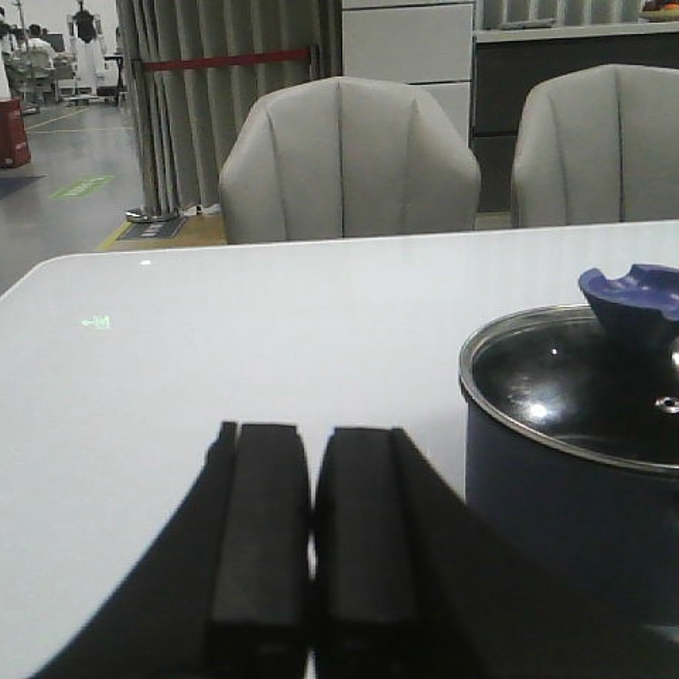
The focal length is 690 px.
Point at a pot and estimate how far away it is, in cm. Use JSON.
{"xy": [645, 502], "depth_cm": 28.2}
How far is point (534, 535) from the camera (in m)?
0.324
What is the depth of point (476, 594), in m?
0.069
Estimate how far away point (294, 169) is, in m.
1.275
